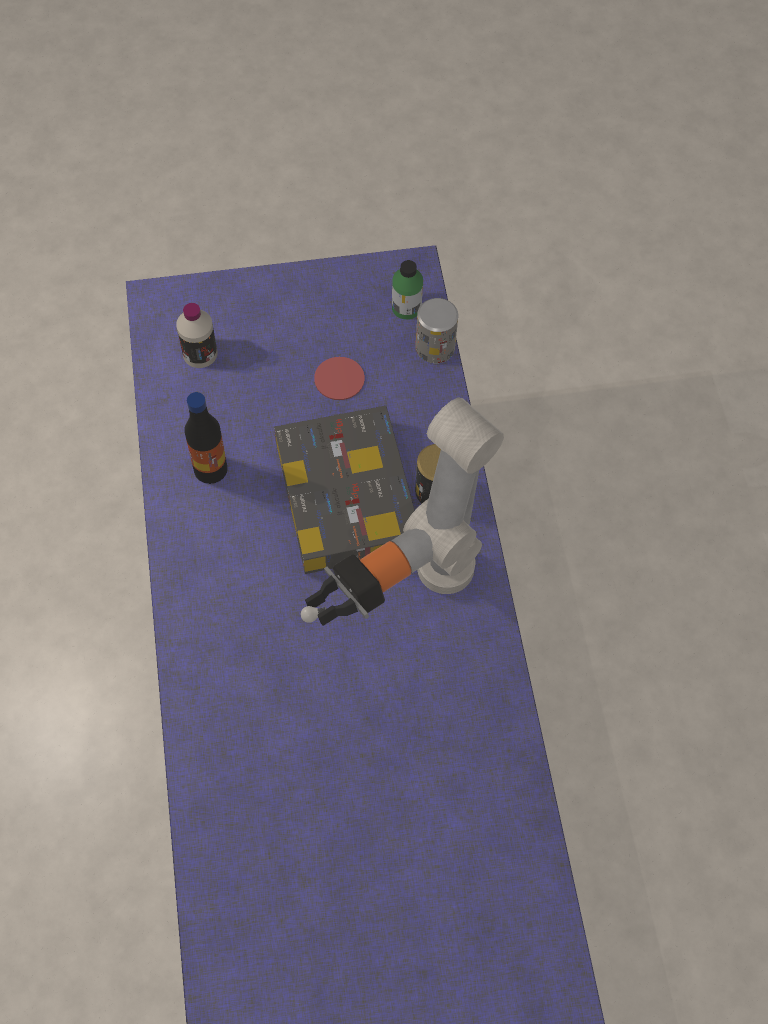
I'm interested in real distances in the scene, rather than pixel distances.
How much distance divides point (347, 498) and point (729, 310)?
1.493 meters

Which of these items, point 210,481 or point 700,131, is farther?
point 700,131

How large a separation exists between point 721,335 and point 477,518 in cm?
127.0

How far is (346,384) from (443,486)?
0.591 meters

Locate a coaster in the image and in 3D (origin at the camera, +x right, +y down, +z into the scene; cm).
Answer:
(339, 378), at (-8.2, -24.6, 243.6)

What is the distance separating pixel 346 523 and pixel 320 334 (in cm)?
43.4

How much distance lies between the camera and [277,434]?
2.317m

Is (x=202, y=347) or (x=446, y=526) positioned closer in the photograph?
(x=446, y=526)

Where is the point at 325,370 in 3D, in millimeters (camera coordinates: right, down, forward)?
(-108, -262, 2444)

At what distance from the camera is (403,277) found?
7.920 feet

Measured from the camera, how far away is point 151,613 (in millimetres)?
2928

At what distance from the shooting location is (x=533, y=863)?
2040mm

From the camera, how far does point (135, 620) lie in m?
2.919

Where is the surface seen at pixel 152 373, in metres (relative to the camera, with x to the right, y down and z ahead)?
(-0.428, -0.256, 2.441)

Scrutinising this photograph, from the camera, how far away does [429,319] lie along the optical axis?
2370mm

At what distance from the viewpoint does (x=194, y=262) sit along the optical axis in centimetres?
337.0

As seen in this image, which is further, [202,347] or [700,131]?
[700,131]

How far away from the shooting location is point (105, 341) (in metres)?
3.256
